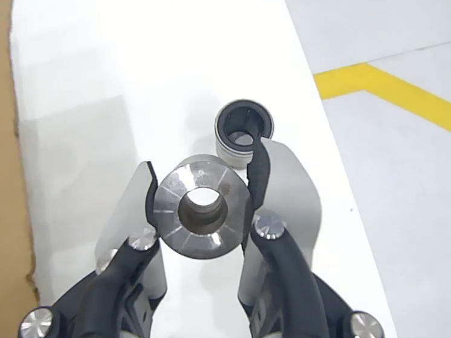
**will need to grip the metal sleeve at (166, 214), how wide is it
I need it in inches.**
1.4 inches

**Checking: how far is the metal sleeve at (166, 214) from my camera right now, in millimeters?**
103 millimeters

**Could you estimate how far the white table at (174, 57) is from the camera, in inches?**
13.7 inches

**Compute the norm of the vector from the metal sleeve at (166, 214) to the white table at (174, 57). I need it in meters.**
0.287 meters

